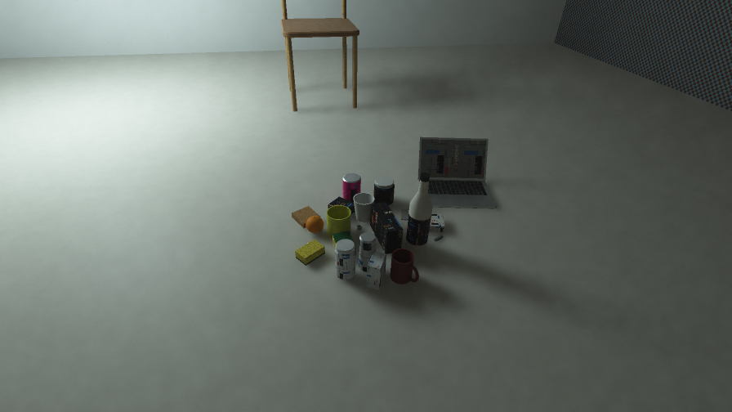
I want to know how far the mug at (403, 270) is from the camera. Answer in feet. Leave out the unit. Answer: 3.9
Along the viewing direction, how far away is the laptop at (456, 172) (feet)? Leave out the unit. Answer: 5.6
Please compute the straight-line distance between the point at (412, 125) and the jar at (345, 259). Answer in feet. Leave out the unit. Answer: 4.2
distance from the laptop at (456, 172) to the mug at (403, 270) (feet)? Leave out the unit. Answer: 2.3
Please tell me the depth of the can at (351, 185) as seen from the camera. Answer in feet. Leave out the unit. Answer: 5.0
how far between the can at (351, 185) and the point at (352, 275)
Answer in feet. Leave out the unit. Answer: 1.4
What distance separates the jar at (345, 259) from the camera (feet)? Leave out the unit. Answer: 3.8
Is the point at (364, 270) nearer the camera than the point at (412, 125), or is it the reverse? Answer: point at (364, 270)
